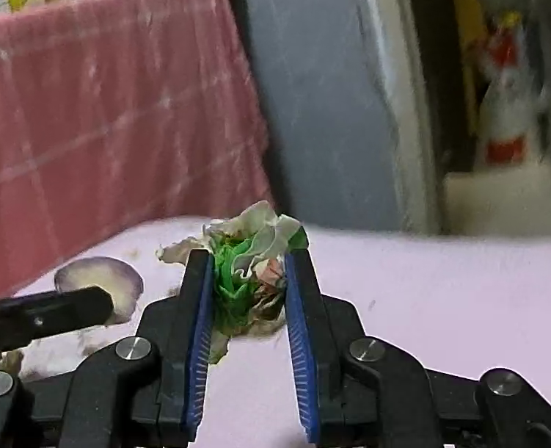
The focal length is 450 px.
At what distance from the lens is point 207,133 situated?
23.71 inches

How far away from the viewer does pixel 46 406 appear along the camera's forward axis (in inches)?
2.85

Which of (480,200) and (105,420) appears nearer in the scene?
(105,420)

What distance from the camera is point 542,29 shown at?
44.63 inches

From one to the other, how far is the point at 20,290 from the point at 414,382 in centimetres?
39.3

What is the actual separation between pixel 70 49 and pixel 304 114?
0.43m

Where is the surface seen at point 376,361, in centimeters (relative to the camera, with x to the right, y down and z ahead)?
(1.9, 2.7, 8.3)

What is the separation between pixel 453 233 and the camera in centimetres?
121.0

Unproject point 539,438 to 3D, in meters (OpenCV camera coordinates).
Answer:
(0.046, 0.040, 0.063)

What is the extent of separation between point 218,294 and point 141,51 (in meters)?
0.45

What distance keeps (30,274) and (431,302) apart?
36.1 cm

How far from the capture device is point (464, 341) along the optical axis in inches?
8.68

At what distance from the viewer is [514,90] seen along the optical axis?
4.390ft

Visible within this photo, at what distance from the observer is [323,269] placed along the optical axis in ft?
1.06

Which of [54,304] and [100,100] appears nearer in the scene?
[54,304]

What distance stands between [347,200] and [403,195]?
0.10 m

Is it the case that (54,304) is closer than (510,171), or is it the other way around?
(54,304)

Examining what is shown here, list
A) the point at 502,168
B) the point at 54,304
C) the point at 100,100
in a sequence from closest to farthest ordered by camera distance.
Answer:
1. the point at 54,304
2. the point at 100,100
3. the point at 502,168

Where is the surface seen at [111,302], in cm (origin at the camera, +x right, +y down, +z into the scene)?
(-7.7, 4.0, 20.4)

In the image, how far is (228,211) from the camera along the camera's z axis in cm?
65.3

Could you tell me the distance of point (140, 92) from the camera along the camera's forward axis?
0.50 m

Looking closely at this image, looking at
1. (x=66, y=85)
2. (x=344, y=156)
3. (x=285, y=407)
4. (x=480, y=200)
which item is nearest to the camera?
(x=285, y=407)

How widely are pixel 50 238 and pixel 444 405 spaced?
42.7 centimetres
